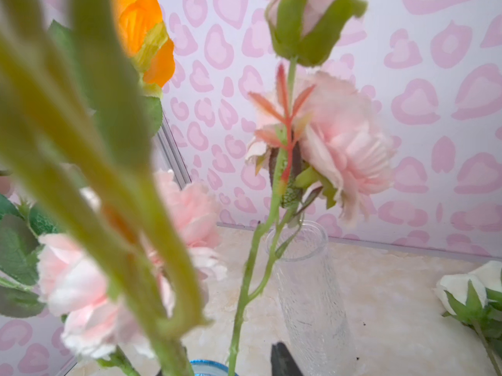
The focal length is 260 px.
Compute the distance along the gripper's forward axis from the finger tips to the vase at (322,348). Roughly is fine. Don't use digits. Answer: six inches
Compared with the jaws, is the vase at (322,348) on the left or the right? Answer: right
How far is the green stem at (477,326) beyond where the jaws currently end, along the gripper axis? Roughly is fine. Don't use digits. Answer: six inches
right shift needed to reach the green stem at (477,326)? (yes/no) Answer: yes
